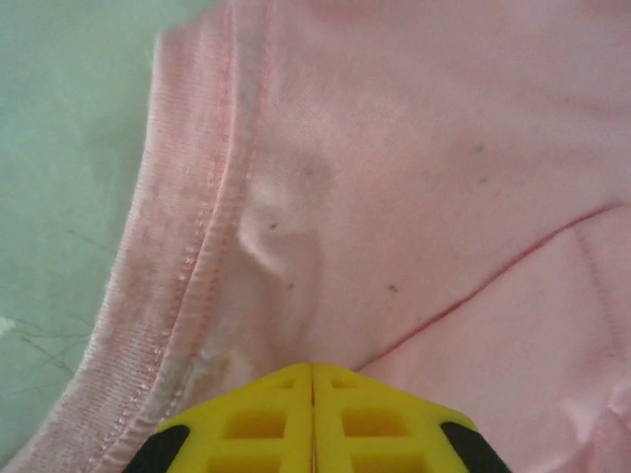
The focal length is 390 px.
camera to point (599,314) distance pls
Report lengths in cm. 13.3 centimeters
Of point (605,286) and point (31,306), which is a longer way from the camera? point (605,286)
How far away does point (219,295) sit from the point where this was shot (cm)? 9.2 centimeters
